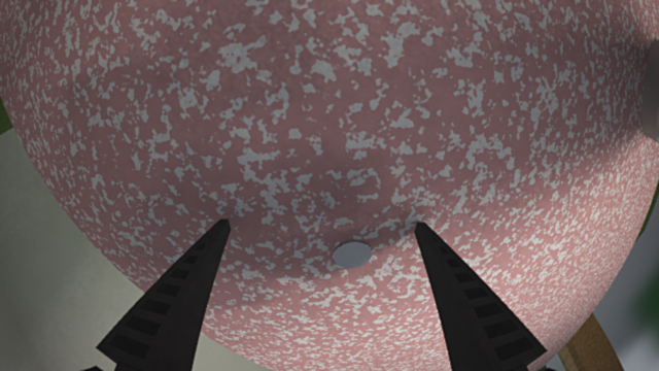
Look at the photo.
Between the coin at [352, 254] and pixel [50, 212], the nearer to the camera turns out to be the coin at [352, 254].
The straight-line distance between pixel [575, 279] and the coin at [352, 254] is 293 millimeters.
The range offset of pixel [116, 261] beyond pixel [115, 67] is 57 millimeters.
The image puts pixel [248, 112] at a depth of 83 millimeters.
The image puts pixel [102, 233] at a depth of 112 millimeters.
